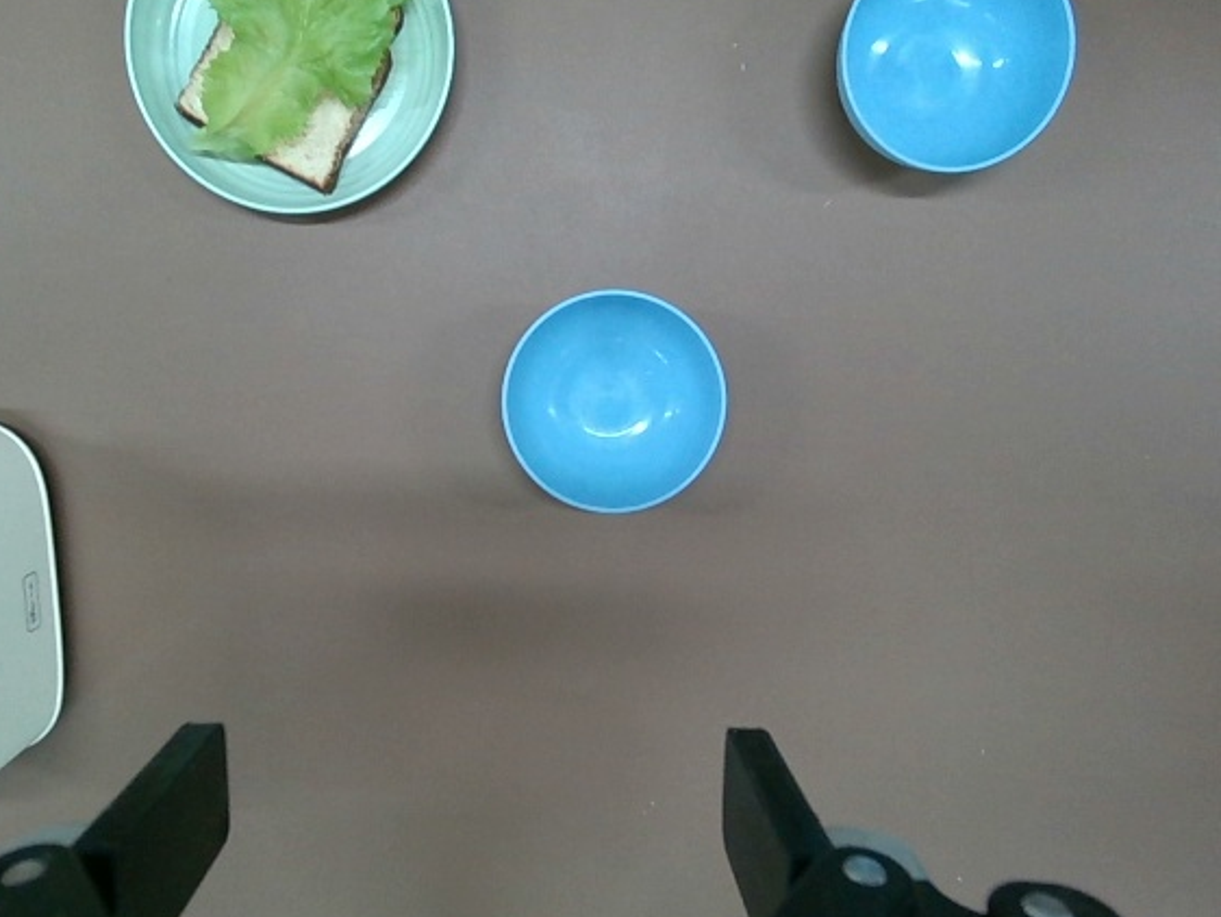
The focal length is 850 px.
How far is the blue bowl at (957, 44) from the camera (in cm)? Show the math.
True size ≈ 12.9 cm
Opposite edges: (847, 22), (1070, 77)
Size in pixels = √((1070 − 847)² + (77 − 22)²) = 230 px
Distance = focal length × true size ÷ size in pixels = 850 × 12.9 ÷ 230 = 47.7 cm
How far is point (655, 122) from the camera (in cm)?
52.9
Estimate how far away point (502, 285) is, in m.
0.543
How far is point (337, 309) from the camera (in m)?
0.545
